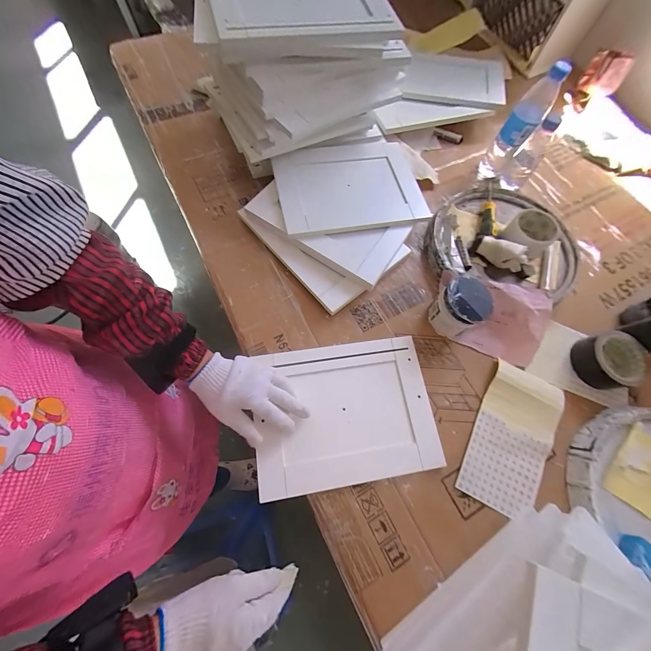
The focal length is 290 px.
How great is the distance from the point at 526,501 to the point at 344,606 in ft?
2.85

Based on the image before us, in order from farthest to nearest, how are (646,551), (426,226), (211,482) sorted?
1. (211,482)
2. (426,226)
3. (646,551)

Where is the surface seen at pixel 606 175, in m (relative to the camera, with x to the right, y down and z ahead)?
(0.640, -0.342, 0.650)

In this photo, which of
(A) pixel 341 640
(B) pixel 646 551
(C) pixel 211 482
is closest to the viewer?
(B) pixel 646 551

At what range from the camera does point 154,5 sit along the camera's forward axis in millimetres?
1054

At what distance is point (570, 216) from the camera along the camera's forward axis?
62.3cm

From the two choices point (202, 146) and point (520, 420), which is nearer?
point (520, 420)

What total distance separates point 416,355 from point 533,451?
23.4 cm

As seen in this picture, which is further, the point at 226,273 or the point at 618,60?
the point at 618,60

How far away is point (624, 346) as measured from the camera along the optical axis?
48.2 cm

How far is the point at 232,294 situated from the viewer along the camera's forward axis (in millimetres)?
531

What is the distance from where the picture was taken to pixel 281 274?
0.55m

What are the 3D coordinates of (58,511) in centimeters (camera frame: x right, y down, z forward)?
(-24.5, 17.1, 26.3)

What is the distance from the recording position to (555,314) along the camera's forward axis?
1.828ft

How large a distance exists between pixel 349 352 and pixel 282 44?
462 mm

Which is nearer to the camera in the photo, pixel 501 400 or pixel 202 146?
pixel 501 400

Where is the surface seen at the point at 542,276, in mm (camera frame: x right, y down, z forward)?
(412, -92, 543)

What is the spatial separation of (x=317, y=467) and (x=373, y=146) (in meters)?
0.62

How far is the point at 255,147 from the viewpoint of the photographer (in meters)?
0.51

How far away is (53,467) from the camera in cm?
25.0

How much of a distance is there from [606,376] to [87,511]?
733 mm

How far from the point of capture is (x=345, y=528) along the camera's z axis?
0.42m

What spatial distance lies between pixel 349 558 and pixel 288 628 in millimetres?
861
